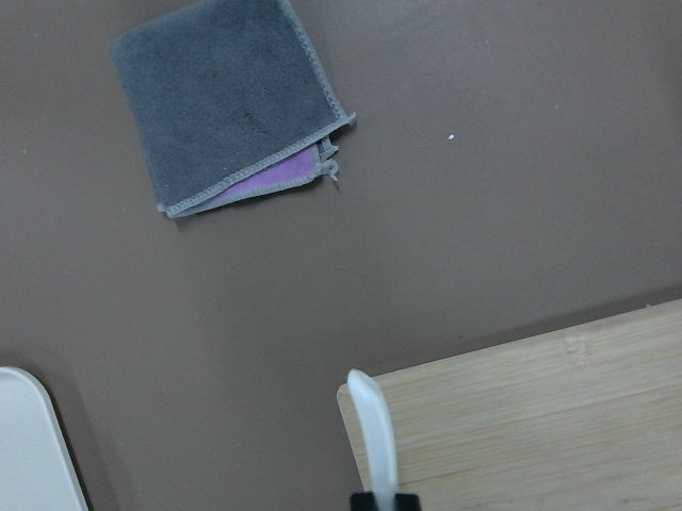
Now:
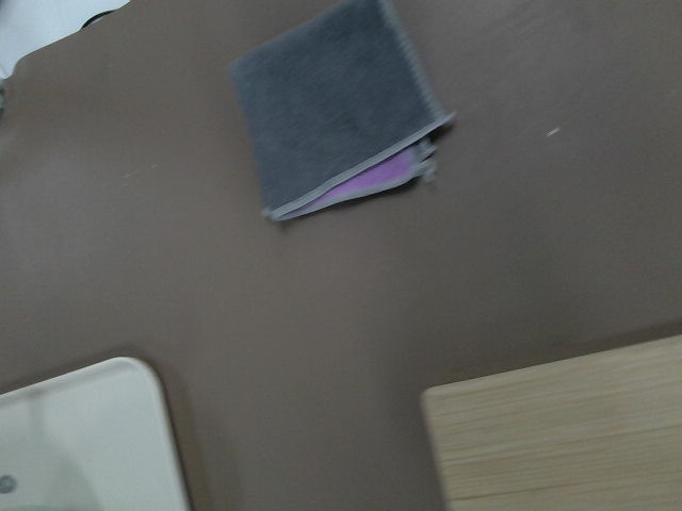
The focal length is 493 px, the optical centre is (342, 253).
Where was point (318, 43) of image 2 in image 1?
[211, 27]
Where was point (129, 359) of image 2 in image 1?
[11, 369]
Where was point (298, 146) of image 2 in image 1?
[193, 139]
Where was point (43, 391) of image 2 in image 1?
out of view
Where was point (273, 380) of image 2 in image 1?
[176, 383]
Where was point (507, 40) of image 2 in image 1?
[407, 40]
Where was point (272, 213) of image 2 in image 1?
[167, 209]
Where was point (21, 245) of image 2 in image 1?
out of view
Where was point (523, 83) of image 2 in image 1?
[422, 85]
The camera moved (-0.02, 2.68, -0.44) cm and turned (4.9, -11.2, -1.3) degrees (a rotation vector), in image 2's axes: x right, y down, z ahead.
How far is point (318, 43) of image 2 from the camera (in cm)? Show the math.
Match in image 1: (211, 27)
Lens distortion: small
Corrected for the turn = (211, 27) rotated by (-4.9, 11.2, 1.3) degrees = (317, 81)
Shift in y = 81 − 43 = 38 px
Pixels from centre = 81 − 253 = -172 px
Depth = (focal length × move down − pixels from centre × move ahead) ÷ shift = (493 × 2.68 − (-172) × (-0.44)) ÷ 38 = (1321.24 − 75.68) ÷ 38 = 1245.56 ÷ 38 = 32.8 cm
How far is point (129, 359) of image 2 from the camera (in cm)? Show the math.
Match in image 1: (11, 369)
Lens distortion: small
Corrected for the turn = (11, 369) rotated by (-4.9, 11.2, 1.3) degrees = (128, 394)
Shift in y = 394 − 359 = 35 px
Pixels from centre = 394 − 253 = 141 px
Depth = (focal length × move down − pixels from centre × move ahead) ÷ shift = (493 × 2.68 − 141 × (-0.44)) ÷ 35 = (1321.24 − (-62.04)) ÷ 35 = 1383.28 ÷ 35 = 39.5 cm
